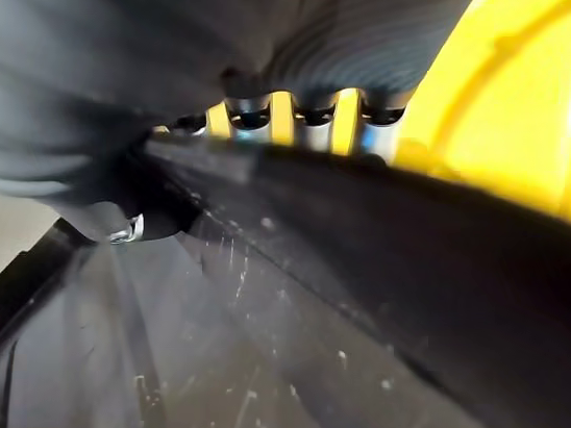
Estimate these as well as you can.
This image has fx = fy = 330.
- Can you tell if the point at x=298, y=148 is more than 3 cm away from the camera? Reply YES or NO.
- YES
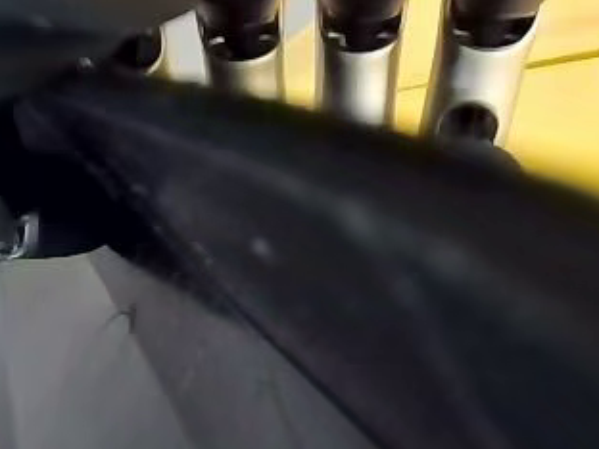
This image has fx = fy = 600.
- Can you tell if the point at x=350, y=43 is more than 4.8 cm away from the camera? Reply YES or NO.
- YES
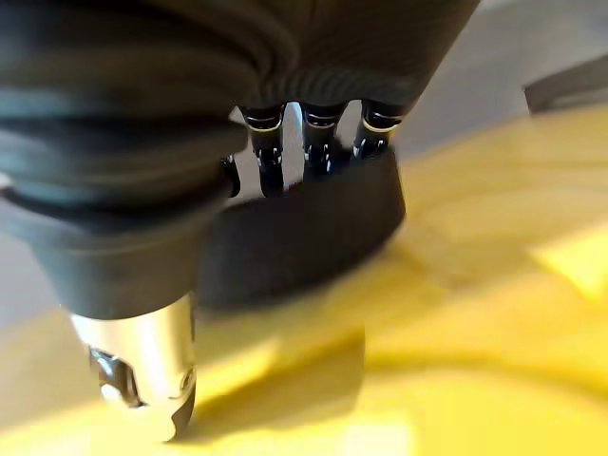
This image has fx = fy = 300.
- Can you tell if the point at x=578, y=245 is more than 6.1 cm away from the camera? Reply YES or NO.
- YES
